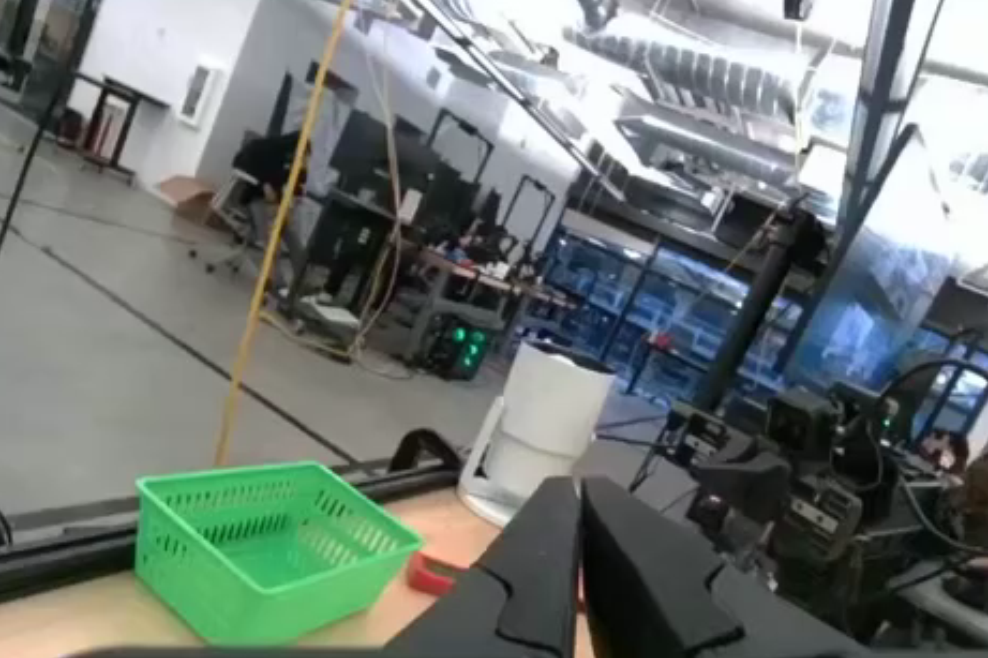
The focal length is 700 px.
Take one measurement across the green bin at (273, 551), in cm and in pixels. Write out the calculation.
Real size: about 17.0 cm
Opposite edges: (135, 566), (421, 542)
Size in the image = sqrt((421 - 135)^2 + (566 - 542)^2) = 287 px
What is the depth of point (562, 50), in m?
4.469
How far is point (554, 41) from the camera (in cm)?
437.8
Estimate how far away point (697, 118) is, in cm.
445.2
